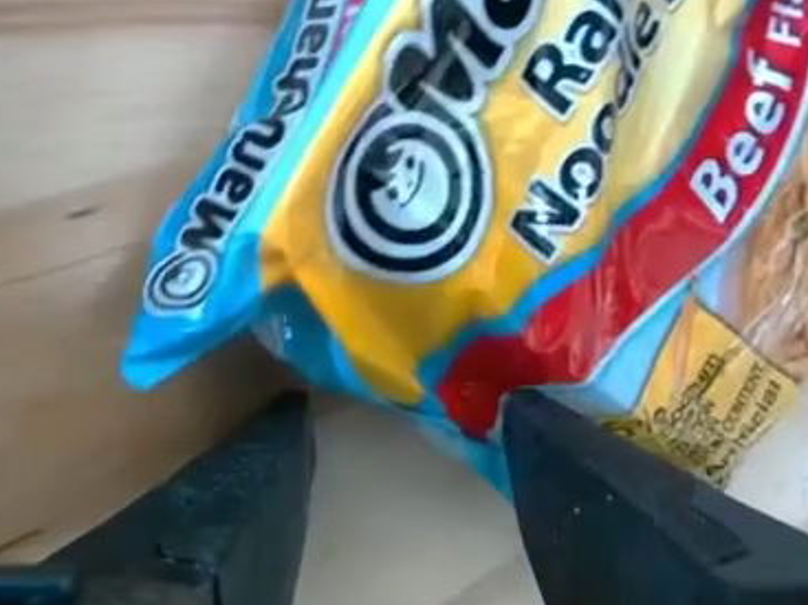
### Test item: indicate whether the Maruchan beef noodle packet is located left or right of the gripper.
Right.

